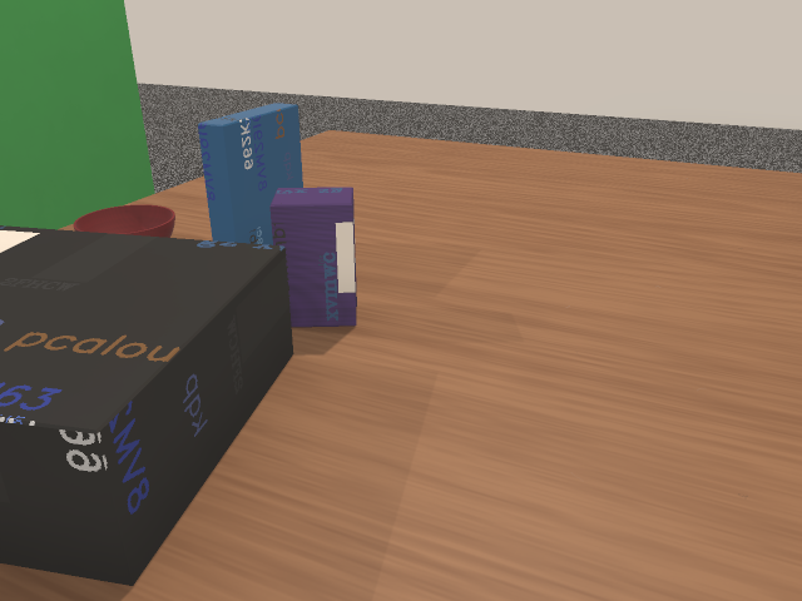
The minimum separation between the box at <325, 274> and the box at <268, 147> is 4.4 centimetres.
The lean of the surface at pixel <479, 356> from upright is 90°.
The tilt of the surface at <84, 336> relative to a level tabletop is 0°.
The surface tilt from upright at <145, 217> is 20°.
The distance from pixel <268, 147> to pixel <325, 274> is 11.8 centimetres.
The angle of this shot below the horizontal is 25°.
